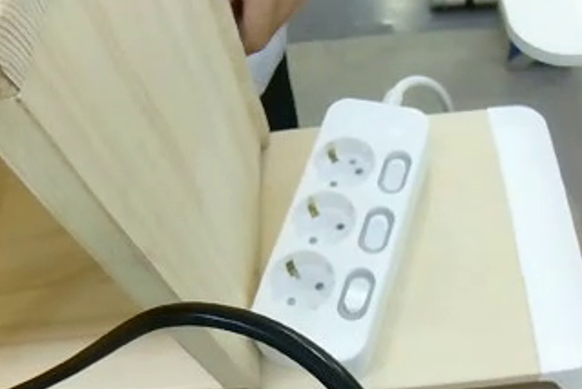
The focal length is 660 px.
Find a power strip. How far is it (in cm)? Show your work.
Location: (343, 232)
Endpoints: (288, 210), (403, 247)
Size in the image = √((403 - 288)² + (247 - 210)²) = 121 px
True size ≈ 7.6 cm
Distance from the camera = focal length × true size / size in the image = 660 × 7.6 / 121 = 41.5 cm
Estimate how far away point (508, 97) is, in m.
1.677
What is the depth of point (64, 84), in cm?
16.4
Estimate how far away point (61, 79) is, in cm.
16.2
